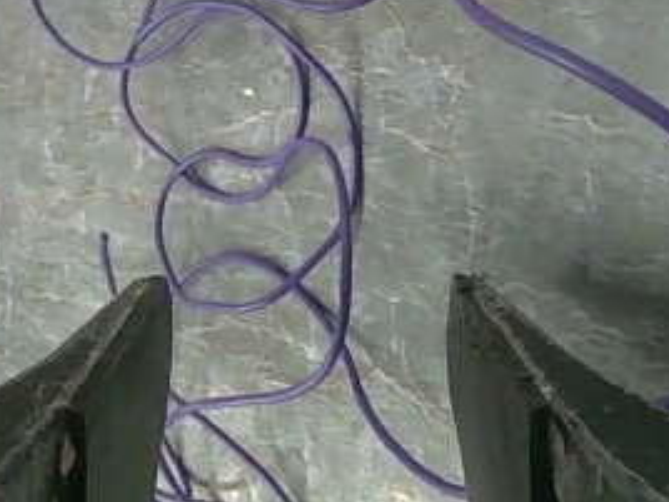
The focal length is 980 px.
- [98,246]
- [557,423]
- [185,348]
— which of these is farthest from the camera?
[98,246]

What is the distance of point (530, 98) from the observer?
153 millimetres

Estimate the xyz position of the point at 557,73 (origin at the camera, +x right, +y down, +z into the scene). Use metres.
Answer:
(0.034, -0.027, 0.148)

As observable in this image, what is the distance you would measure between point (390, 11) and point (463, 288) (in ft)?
0.192

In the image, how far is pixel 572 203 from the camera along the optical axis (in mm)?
149

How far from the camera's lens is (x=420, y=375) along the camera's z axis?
0.178m

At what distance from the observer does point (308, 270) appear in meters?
0.197

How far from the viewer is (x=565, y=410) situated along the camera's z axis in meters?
0.095

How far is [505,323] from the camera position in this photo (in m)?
0.122

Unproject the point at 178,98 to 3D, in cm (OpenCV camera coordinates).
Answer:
(-3.7, -3.6, 22.9)

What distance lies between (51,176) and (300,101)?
0.389 ft

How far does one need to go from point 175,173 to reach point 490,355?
126 millimetres

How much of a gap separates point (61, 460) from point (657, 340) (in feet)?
0.290

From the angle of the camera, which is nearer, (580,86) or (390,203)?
(580,86)

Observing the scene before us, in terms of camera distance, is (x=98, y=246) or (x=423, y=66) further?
(x=98, y=246)

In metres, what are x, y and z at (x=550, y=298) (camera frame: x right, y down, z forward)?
(0.034, 0.007, 0.154)

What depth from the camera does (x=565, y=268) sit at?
5.97 inches

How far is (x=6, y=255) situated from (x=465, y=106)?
0.200 metres

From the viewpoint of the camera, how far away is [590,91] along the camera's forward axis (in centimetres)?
14.5

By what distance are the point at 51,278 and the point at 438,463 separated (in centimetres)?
15.6

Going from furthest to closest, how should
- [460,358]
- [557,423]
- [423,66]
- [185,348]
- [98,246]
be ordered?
[98,246], [185,348], [423,66], [460,358], [557,423]

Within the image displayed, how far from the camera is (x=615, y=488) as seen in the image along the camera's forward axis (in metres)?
0.075

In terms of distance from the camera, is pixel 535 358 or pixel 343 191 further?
pixel 343 191
